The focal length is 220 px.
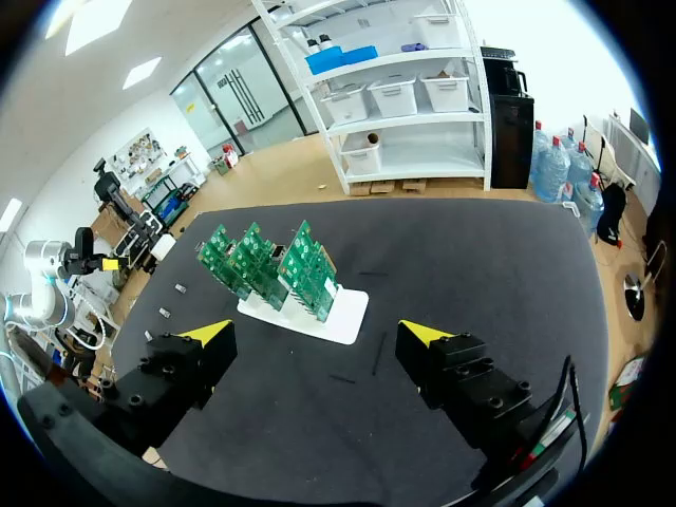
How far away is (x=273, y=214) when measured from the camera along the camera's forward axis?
555 mm

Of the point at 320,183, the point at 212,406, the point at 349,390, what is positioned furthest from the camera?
the point at 320,183

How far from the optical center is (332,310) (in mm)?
305

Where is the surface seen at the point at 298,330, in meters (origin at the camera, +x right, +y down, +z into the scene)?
(-0.038, 0.121, 0.305)

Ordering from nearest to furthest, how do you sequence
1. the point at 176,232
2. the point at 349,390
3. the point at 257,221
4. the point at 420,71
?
the point at 349,390, the point at 257,221, the point at 420,71, the point at 176,232

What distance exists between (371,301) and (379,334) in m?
0.051

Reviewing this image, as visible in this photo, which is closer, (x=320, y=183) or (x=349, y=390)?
(x=349, y=390)

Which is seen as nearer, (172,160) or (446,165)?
(446,165)

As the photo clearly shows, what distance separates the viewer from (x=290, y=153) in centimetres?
294.4

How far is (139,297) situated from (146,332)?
26.3 cm

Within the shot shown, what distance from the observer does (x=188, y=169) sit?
360.9 cm

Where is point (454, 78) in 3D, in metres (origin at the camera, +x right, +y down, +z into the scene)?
(0.734, -0.947, 0.824)

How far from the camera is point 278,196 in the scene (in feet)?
7.122

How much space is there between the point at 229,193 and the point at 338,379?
3047 millimetres

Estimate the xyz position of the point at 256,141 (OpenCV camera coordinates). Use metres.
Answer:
(-1.242, -1.921, 3.611)

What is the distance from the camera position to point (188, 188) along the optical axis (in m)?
3.526

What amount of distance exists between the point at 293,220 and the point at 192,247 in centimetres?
37.5

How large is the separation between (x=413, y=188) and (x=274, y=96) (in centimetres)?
273.9

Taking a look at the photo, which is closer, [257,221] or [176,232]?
[257,221]

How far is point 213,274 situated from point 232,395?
19.1cm

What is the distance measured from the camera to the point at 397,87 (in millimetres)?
992

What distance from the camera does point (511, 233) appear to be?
0.260 metres

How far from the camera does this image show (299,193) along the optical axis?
6.728ft
